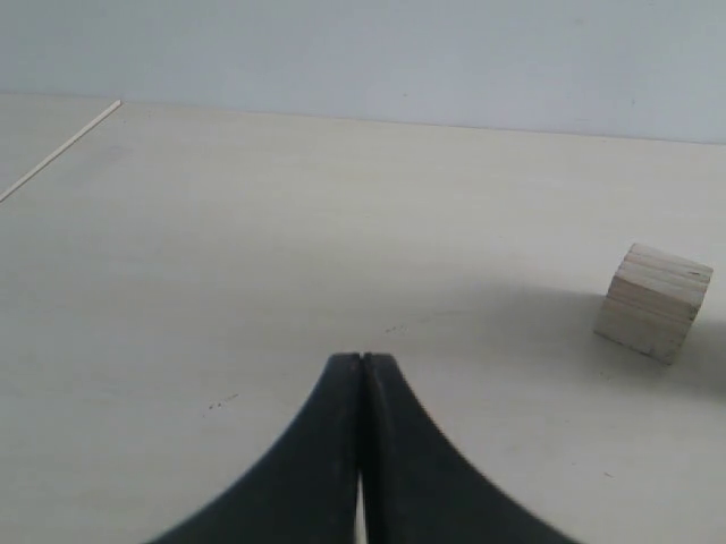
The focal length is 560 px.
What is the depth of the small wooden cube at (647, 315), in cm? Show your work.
Real size ~ 6.6 cm
Endpoints: (634, 349), (671, 255)
Apparent size = sqrt((671 - 634)**2 + (349 - 255)**2) = 101 px
Depth = focal length * real size / apparent size = 560 * 6.6 / 101 = 36.6 cm
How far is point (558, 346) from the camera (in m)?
0.371
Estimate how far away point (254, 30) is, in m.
0.622
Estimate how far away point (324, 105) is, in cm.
66.7
